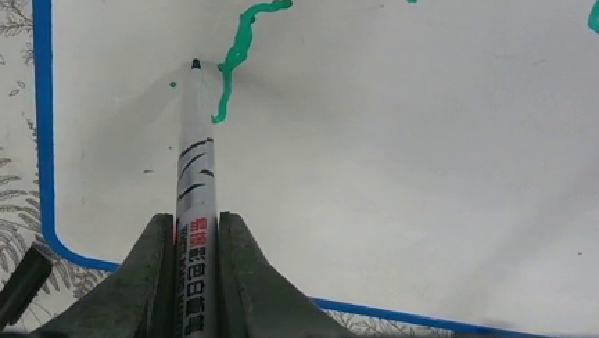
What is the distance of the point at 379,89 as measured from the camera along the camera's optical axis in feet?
0.650

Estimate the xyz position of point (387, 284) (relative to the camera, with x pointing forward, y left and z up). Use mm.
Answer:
(261, -35, -48)

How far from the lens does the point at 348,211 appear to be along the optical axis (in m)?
0.232

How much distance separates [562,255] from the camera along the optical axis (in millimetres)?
257

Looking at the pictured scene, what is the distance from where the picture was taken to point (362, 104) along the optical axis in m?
0.202

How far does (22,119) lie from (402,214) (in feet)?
0.596

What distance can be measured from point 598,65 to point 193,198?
0.135 metres

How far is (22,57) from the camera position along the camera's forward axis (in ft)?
0.919

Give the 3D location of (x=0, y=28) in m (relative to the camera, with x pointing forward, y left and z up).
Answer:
(0.280, 0.149, 0.071)

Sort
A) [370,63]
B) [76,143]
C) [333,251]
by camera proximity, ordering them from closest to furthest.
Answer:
[370,63] < [76,143] < [333,251]

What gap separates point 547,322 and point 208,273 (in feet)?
0.692

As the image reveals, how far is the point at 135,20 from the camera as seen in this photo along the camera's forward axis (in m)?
0.183

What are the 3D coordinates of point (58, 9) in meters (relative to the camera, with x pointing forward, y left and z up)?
(0.180, 0.076, 0.051)

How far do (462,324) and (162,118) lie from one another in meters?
0.166

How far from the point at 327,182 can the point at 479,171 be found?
5.2cm

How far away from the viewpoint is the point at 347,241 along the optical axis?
24.2 centimetres

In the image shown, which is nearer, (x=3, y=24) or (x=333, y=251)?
(x=333, y=251)

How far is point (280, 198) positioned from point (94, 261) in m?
0.087

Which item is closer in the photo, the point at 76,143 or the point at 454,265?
the point at 76,143

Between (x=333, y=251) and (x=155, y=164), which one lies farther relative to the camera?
(x=333, y=251)

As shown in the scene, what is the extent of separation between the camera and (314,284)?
25.9cm

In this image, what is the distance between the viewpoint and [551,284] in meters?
0.269

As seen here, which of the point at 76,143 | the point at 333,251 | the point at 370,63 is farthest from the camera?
the point at 333,251
